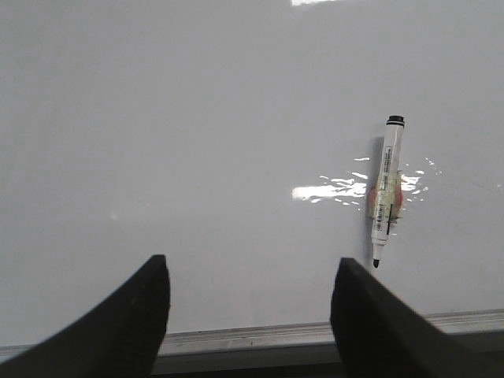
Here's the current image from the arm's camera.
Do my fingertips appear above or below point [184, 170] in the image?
Below
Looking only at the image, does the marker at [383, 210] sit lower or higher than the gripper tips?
Higher
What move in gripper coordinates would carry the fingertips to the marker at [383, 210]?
12.1 centimeters to the right, 8.2 centimeters down, 21.6 centimeters forward
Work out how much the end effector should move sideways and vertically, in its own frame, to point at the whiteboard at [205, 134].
4.2 centimeters to the left, 2.7 centimeters down
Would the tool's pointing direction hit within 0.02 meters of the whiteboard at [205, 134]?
No
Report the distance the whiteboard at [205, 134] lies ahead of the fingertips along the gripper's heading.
27.9 centimeters
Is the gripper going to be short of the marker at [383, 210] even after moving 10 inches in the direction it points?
No
